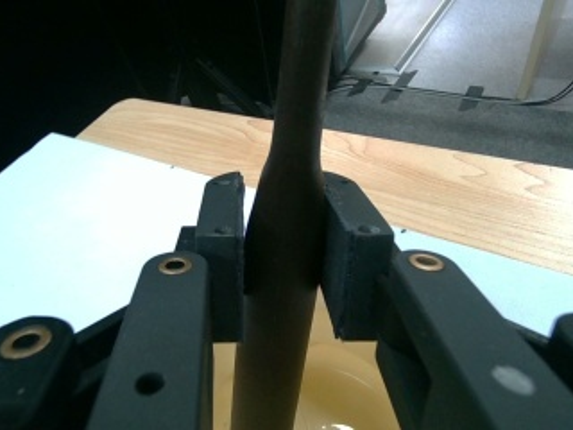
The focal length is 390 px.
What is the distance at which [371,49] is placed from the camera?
171.8 centimetres

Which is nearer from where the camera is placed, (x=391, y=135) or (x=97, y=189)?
(x=97, y=189)

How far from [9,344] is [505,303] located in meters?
0.217

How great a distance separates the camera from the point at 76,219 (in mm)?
314

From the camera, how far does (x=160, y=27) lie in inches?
48.65

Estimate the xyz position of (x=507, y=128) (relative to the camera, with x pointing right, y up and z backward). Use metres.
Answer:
(0.672, 0.266, -1.253)

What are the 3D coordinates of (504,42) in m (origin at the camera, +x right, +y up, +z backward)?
(0.825, 0.660, -1.559)

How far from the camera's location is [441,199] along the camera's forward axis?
0.284 meters

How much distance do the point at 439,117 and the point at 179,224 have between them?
1256 millimetres

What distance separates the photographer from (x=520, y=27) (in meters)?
1.602

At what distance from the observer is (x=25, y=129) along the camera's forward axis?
0.954 meters

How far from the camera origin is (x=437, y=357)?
0.057 m

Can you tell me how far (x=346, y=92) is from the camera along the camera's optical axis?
1.545m

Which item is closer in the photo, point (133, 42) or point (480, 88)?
point (133, 42)

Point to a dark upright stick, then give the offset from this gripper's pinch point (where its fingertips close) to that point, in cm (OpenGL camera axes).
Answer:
(292, 180), offset (0.3, 1.4, 2.7)

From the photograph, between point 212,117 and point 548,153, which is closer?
point 212,117

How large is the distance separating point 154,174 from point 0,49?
2.813 ft

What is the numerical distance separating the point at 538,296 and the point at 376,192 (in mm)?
124
